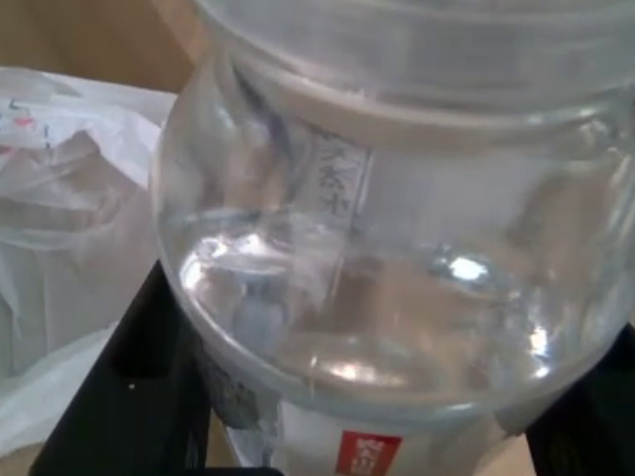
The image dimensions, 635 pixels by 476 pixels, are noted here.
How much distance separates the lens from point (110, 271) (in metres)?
0.424

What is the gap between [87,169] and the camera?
1.492ft

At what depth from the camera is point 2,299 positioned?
1.237ft

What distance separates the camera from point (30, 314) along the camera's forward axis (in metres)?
0.381

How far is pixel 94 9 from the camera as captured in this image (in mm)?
512

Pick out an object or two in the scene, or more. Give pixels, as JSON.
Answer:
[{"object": "clear bottle", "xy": [420, 240]}]

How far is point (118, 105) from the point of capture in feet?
1.225

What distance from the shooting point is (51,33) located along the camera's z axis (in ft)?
1.551

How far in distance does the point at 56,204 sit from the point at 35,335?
0.112m

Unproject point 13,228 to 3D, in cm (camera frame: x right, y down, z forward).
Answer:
(-23.1, -0.7, 40.2)

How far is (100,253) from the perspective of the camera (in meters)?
0.427

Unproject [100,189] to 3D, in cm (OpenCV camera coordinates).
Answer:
(-18.4, -4.1, 45.4)
